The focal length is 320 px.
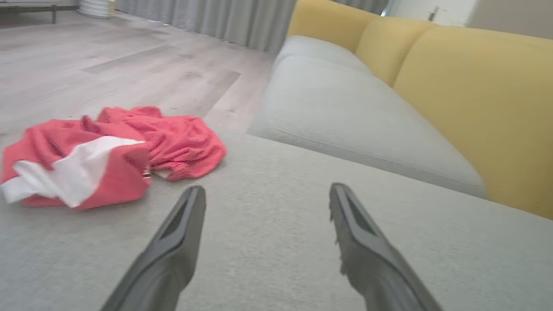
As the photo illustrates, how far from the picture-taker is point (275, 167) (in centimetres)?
42.0

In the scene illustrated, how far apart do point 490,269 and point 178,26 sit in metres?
3.997

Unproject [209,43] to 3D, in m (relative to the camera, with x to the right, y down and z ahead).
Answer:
(-0.694, -1.166, 3.288)

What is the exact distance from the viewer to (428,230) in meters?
0.368

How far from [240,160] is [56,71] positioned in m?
1.594

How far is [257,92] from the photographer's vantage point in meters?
2.112

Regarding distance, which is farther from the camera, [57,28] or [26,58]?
[57,28]

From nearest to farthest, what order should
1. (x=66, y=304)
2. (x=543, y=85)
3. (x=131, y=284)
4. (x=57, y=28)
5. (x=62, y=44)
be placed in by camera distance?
(x=131, y=284) → (x=66, y=304) → (x=543, y=85) → (x=62, y=44) → (x=57, y=28)

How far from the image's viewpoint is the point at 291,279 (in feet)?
0.839

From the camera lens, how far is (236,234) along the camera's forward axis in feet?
0.933

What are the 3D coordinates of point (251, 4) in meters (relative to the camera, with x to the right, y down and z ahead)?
(-0.281, -1.704, 3.595)

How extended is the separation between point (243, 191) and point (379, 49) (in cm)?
198.6

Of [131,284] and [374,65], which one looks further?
[374,65]

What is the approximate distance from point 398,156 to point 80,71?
64.61 inches

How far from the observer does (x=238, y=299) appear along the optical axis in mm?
229

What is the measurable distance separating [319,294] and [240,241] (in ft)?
0.263

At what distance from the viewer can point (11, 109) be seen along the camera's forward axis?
3.599 feet

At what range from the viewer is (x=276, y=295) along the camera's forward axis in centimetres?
24.0

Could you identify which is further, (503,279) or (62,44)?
(62,44)

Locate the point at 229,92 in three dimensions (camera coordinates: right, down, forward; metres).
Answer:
(-0.289, -0.390, 1.954)

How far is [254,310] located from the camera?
0.225 meters

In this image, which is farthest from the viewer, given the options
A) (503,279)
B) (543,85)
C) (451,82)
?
(451,82)

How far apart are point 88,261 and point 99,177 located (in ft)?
0.232
